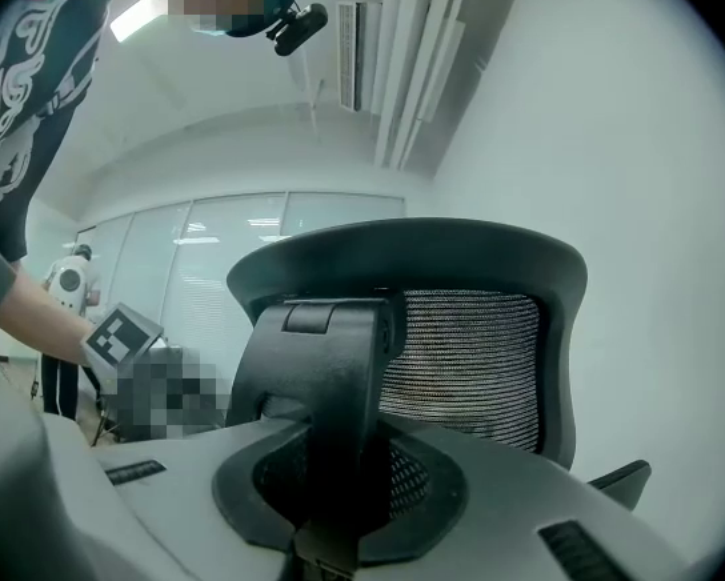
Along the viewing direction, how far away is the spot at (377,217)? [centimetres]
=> 169.3
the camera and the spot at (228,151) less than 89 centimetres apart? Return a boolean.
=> False
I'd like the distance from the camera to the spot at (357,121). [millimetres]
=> 1925
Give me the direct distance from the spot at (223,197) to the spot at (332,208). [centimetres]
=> 111.1
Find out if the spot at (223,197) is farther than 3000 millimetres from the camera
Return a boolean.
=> False
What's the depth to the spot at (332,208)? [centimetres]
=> 168.3
